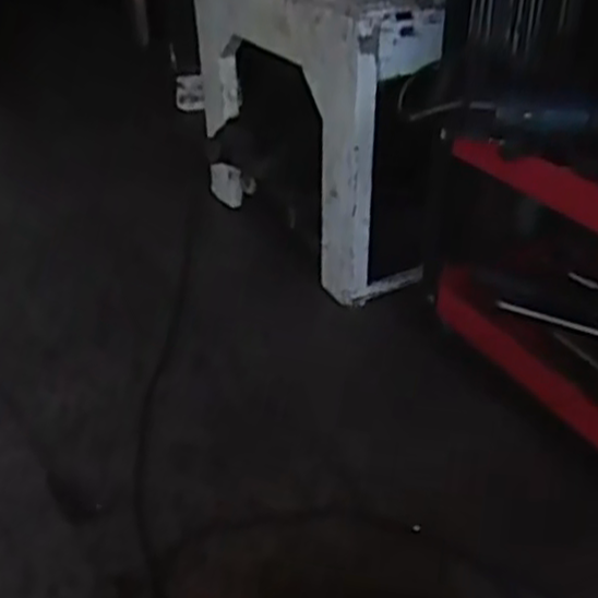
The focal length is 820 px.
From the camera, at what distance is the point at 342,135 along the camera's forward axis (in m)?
1.14

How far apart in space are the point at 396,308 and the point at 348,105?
0.932ft

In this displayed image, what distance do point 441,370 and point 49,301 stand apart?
0.59 metres

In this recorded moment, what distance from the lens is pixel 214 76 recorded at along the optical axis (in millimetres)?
1481

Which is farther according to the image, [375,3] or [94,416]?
[375,3]

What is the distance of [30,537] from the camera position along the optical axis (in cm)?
87.9

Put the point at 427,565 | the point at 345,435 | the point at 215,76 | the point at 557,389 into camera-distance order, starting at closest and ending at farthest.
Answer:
the point at 427,565 < the point at 557,389 < the point at 345,435 < the point at 215,76

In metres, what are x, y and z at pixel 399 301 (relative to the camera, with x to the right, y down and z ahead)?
(0.144, 0.006, 1.197)

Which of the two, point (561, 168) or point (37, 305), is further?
point (37, 305)

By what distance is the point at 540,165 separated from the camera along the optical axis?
0.88 metres

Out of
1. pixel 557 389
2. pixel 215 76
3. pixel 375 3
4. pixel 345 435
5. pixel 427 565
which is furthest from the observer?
pixel 215 76

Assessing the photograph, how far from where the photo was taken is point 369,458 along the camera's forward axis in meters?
1.07

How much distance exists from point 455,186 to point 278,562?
0.56 metres

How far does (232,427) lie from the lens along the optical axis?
41.52 inches

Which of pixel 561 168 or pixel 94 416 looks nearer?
pixel 561 168

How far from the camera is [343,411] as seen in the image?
1.07m

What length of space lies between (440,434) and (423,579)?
264mm

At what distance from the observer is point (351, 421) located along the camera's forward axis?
1072mm

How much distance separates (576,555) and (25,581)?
563mm

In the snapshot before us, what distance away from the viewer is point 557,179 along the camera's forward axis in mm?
871

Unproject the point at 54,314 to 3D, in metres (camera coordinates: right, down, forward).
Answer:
(-0.362, 0.024, 1.209)

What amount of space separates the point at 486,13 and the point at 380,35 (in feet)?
0.51

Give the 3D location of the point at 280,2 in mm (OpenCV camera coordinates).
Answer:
(-27, -417, 1227)
